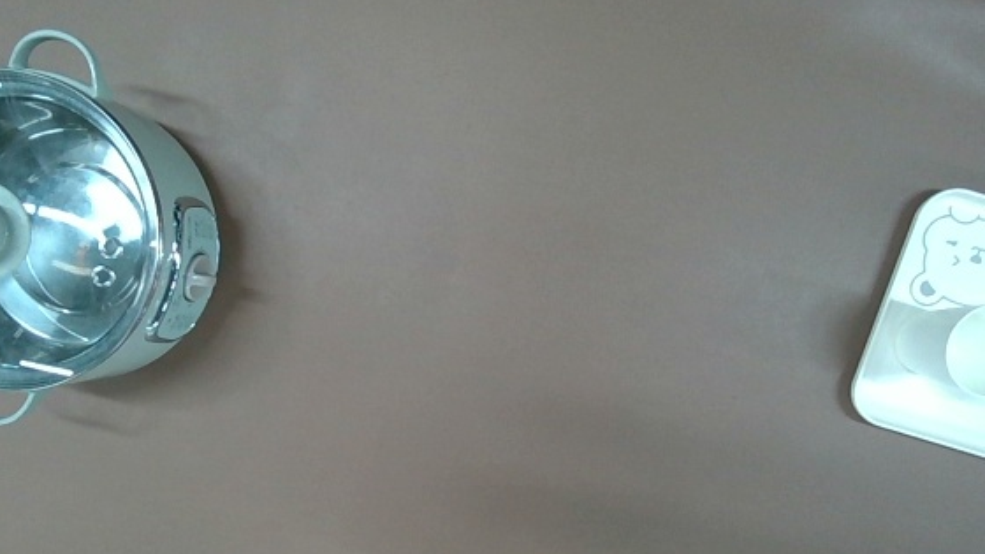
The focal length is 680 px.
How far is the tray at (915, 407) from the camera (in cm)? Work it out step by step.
Actual span ≈ 20.9 cm
Edges: (918, 208), (918, 438)
Span in the image = 438 - 208 = 230 px
Distance = focal length × actual span / span in the image = 680 × 20.9 / 230 = 61.8 cm
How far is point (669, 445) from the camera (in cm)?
64.2
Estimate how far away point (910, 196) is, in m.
0.610
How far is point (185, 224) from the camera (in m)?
0.540
